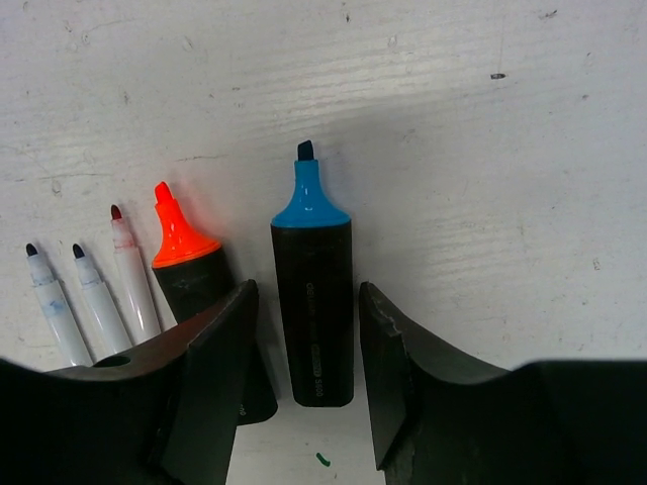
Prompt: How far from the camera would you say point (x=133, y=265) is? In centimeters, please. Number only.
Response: 15.1

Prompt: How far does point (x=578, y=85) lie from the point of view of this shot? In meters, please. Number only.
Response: 0.124

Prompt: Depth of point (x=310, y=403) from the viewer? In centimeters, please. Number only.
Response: 15.3

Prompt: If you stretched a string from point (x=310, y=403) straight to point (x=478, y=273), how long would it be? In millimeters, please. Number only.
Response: 80

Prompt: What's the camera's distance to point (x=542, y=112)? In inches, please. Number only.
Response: 5.0

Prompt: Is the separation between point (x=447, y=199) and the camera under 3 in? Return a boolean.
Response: false

